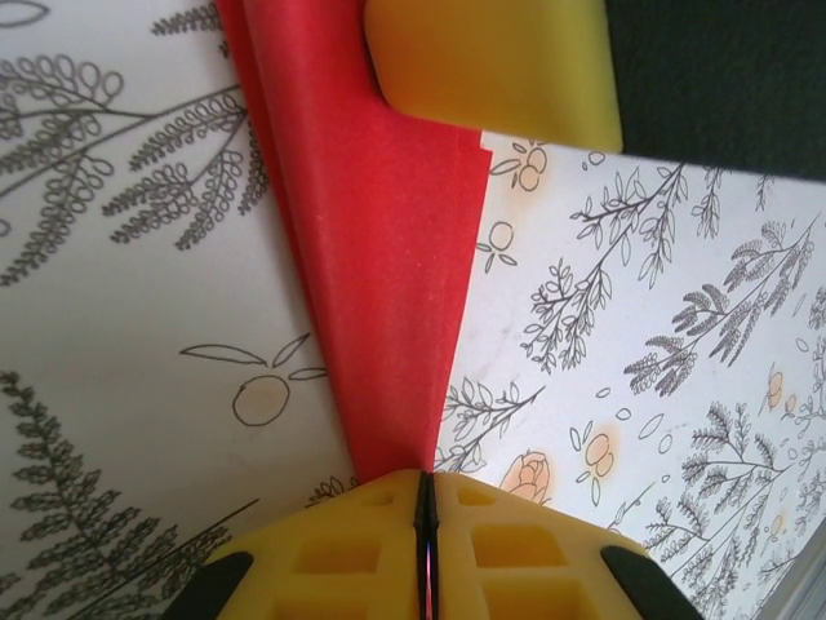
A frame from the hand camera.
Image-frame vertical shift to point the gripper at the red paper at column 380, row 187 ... up
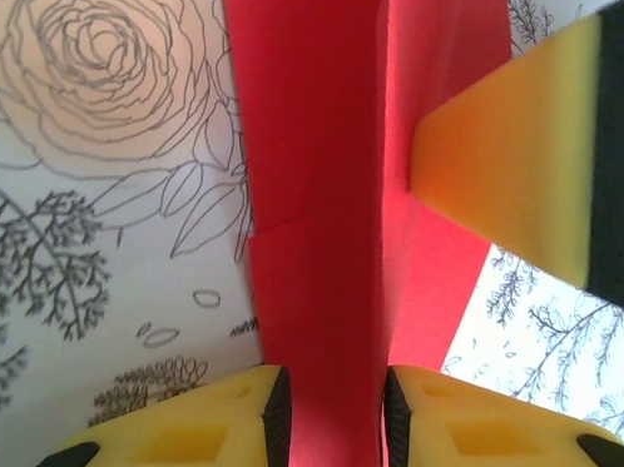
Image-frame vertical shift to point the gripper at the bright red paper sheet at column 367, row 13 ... up
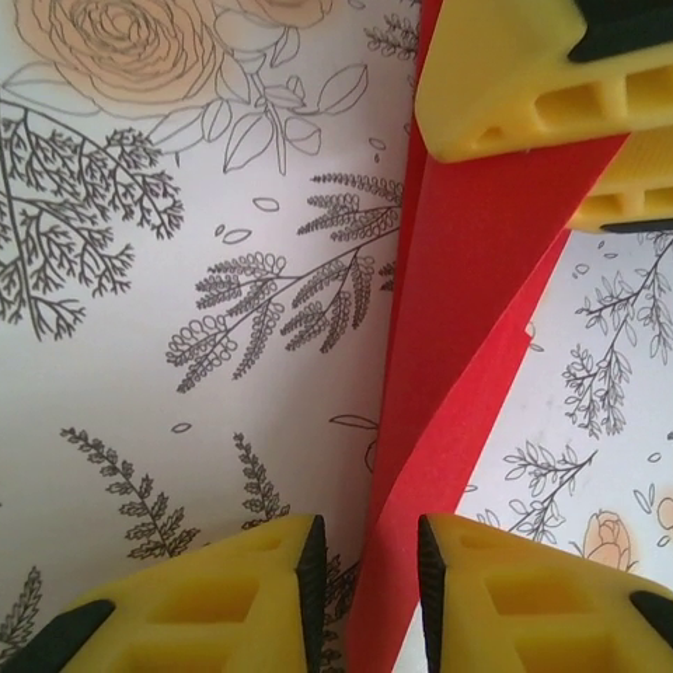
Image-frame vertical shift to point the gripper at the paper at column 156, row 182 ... up
